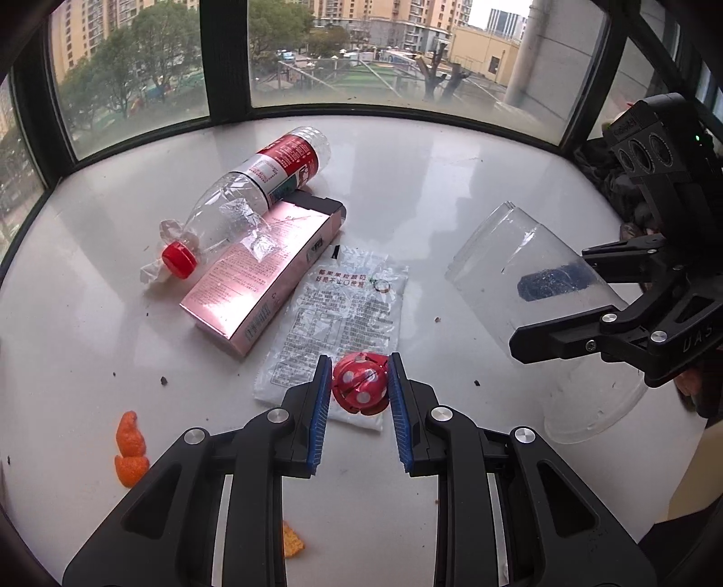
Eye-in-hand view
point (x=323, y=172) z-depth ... 13 inches
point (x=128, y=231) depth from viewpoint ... 10 inches
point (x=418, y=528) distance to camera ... 5 inches
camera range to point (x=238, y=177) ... 8 inches
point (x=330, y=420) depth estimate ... 7 inches
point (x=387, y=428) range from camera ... 7 inches
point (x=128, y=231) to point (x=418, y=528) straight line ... 16 inches
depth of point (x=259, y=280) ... 7 inches
